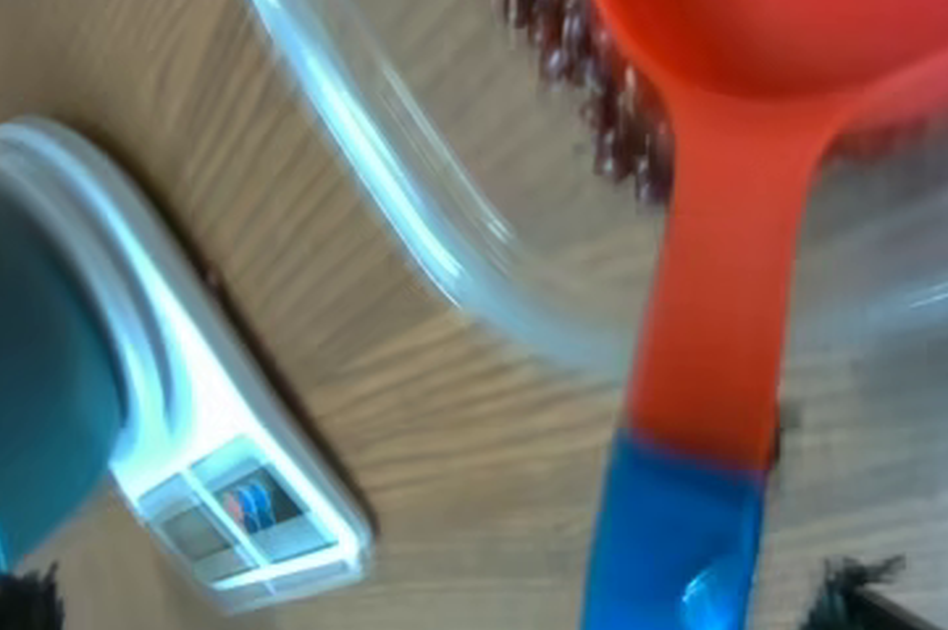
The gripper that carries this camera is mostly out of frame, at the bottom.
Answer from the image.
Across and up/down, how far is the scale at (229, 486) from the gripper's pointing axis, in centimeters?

left 8.5; down 13.6

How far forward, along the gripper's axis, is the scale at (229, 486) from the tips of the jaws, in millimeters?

210

